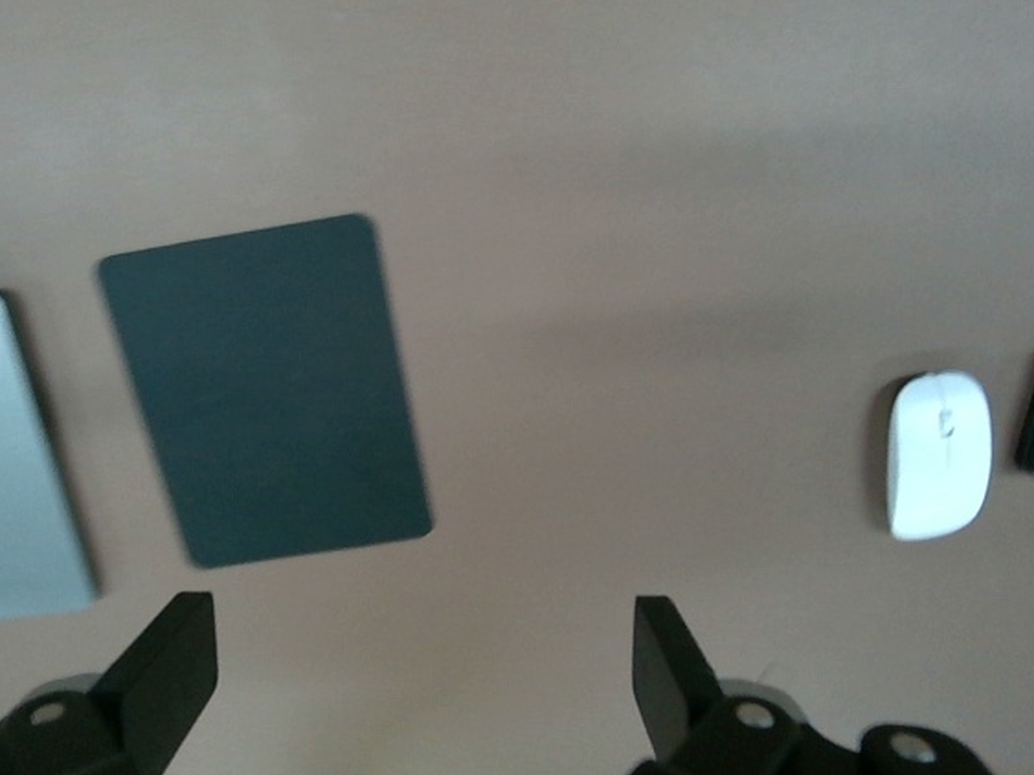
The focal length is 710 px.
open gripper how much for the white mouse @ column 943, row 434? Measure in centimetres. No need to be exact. 6 cm
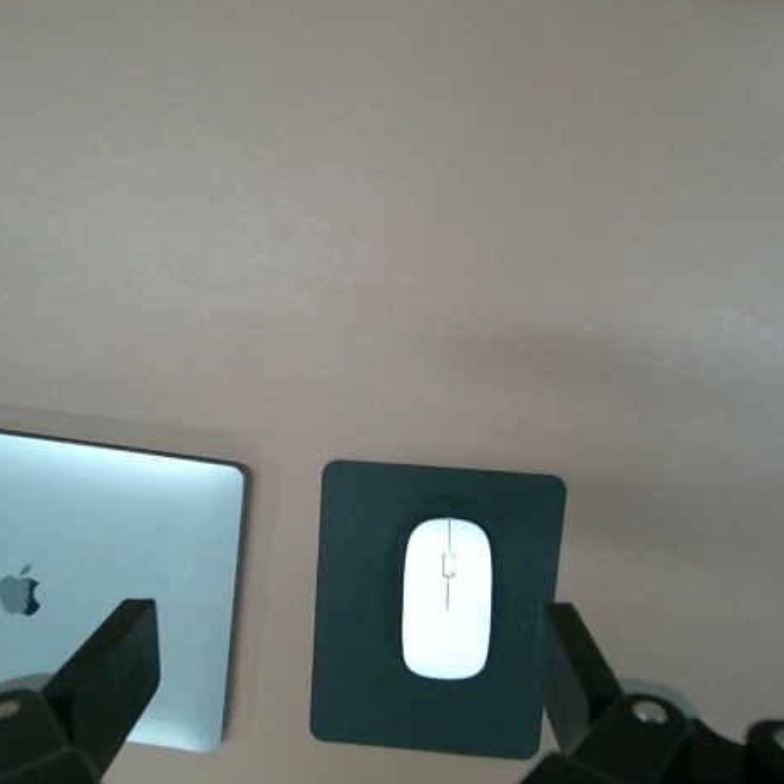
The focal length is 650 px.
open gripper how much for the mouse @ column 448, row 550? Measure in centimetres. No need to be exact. 6 cm
